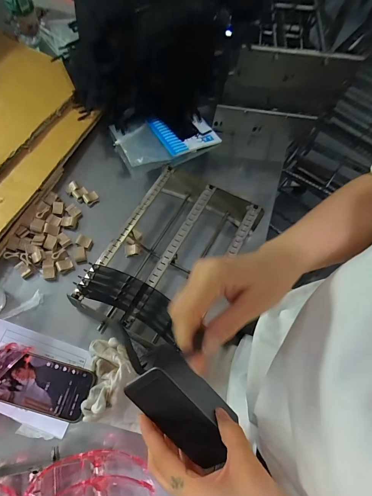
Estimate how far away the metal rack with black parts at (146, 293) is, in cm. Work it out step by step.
Opposite edges: (219, 187), (119, 322)
True span ≈ 29.3 cm
Apparent span = √((219 − 119)² + (322 − 187)²) = 168 px
Focal length ≈ 290 px
Distance = focal length × true span / apparent span = 290 × 29.3 / 168 = 50.6 cm
